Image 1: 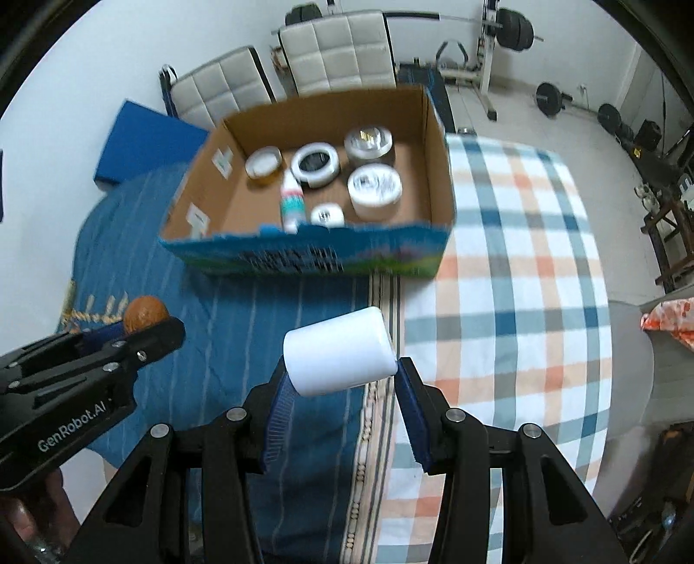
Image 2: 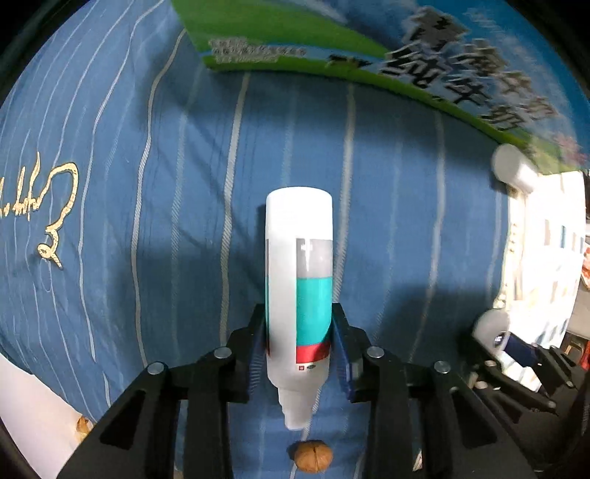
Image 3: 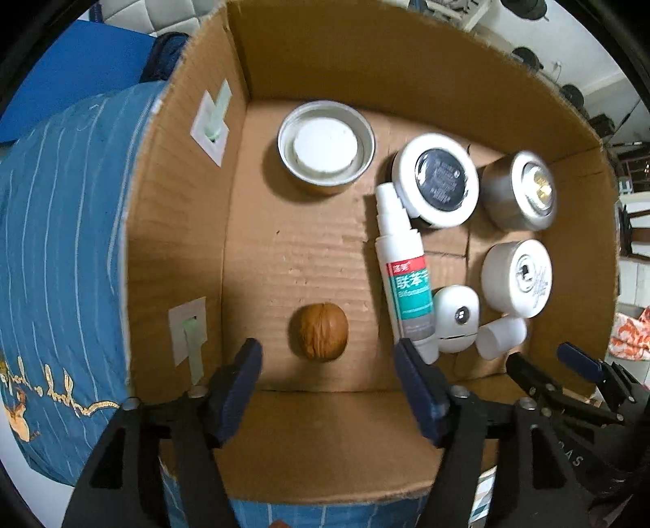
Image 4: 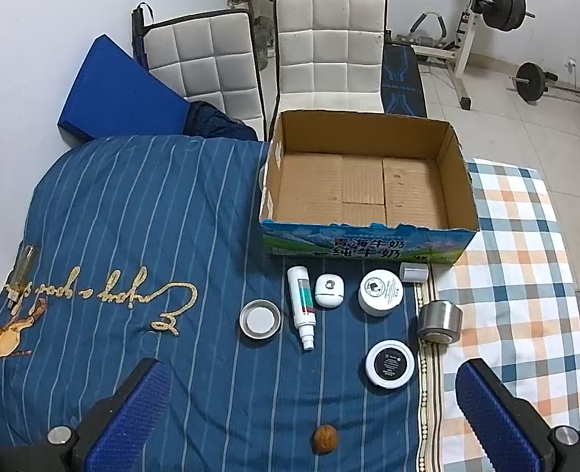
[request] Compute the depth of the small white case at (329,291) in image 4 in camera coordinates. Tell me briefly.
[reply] That's 53.1 cm.
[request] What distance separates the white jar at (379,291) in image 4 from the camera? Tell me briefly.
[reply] Roughly 50.7 cm from the viewpoint.
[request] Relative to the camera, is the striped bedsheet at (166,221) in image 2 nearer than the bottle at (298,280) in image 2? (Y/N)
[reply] N
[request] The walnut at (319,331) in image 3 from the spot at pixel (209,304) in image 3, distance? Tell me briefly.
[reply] They're about 7.1 cm apart.
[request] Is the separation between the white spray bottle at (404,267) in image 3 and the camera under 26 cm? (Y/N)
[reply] Y
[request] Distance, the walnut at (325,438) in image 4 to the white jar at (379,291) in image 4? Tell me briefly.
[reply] About 22.9 cm.
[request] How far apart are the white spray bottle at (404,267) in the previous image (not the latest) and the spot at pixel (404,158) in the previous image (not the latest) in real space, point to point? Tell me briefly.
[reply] It's about 7.4 cm.
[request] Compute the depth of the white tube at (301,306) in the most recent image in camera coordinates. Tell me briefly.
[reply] The depth is 51.2 cm.
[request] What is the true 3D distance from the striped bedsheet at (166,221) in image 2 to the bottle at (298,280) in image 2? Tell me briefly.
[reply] approx 8.5 cm
